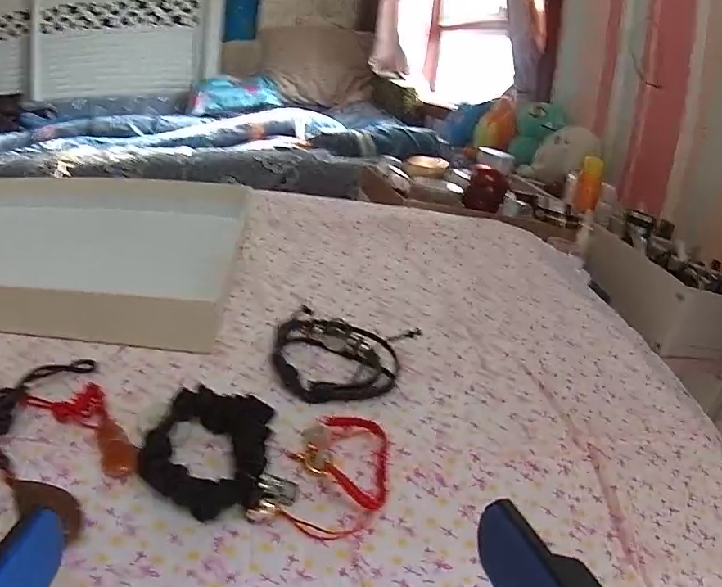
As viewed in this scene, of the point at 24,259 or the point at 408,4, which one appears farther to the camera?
the point at 408,4

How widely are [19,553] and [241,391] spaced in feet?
0.596

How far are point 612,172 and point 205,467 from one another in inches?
45.26

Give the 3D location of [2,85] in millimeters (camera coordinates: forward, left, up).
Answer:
(2222, 2000, 1319)

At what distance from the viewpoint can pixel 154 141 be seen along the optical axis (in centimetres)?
138.2

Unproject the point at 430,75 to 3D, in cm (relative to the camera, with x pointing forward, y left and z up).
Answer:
(235.5, -38.0, 108.9)

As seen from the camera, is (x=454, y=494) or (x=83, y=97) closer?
(x=454, y=494)

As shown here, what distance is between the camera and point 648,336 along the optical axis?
2.039 feet

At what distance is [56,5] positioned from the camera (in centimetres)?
211.7

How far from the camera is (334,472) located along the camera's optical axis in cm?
19.5

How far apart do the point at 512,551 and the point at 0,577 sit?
97 mm

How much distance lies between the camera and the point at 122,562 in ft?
0.474

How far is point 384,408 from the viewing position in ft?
0.850

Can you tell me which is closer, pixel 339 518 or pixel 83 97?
pixel 339 518

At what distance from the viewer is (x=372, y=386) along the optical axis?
268 millimetres

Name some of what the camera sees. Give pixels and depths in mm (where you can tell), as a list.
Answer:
- cluttered white shelf (676,302): 577 mm
- black cord bracelet (336,363)
- black scrunchie (209,453): 205 mm
- red cord bracelet (349,462)
- tray (38,302): 243 mm

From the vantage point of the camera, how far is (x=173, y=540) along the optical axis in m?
0.159

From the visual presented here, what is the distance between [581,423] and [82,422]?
0.907 feet
